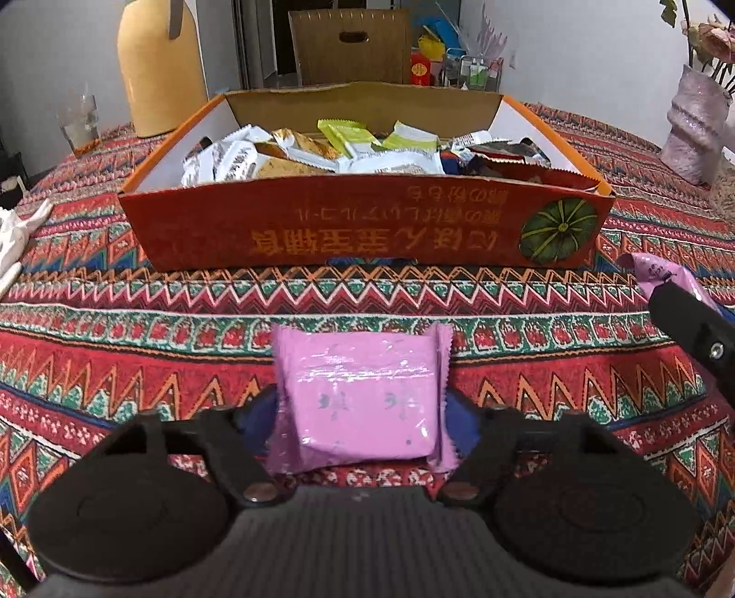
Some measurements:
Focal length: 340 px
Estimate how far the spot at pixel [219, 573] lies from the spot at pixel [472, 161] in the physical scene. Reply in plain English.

~8.3 in

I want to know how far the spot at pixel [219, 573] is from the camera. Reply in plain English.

It's roughly 1.4 in from the lens.

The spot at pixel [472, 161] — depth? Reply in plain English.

Depth: 7.2 in.

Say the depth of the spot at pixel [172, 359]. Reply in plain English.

Its depth is about 6.9 in.

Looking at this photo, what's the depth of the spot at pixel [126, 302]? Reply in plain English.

Around 7.9 in.

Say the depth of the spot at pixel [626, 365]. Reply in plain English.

Somewhere near 6.7 in.

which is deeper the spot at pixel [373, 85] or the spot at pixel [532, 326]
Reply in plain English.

The spot at pixel [373, 85] sits farther back.

